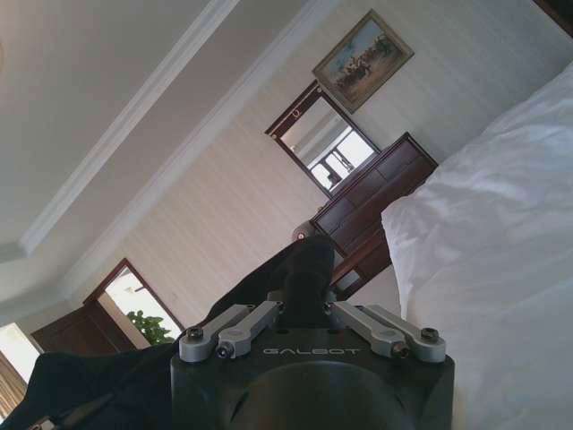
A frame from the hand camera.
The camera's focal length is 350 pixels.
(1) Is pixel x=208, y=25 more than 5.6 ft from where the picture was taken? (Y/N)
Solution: Y
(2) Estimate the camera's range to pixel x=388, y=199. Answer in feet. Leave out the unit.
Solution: 10.0
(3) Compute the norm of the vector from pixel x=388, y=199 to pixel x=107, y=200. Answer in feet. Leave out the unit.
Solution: 9.0
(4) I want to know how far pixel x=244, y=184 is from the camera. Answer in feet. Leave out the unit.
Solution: 12.5
